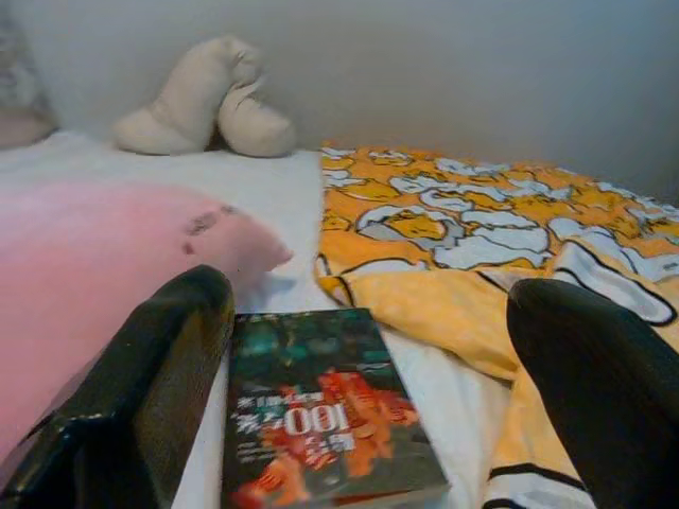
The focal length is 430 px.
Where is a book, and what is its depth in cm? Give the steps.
Pixel: (324, 425)
Opposite edges: (227, 412), (413, 406)
Apparent size = √((413 − 227)² + (412 − 406)²) = 186 px
Real size ≈ 13.9 cm
Distance = focal length × real size / apparent size = 430 × 13.9 / 186 = 32.1 cm
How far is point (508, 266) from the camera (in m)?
0.600
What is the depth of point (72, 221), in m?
0.307
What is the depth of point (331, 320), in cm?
42.8
